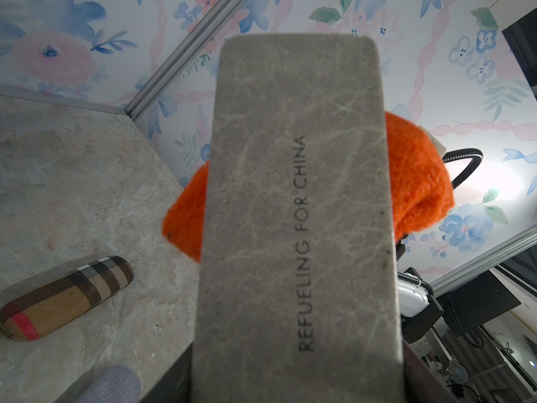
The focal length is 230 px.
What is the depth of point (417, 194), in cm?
10.4
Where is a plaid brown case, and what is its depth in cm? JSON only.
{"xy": [36, 314], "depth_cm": 28.3}
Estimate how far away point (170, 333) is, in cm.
44.4
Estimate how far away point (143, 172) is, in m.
0.62
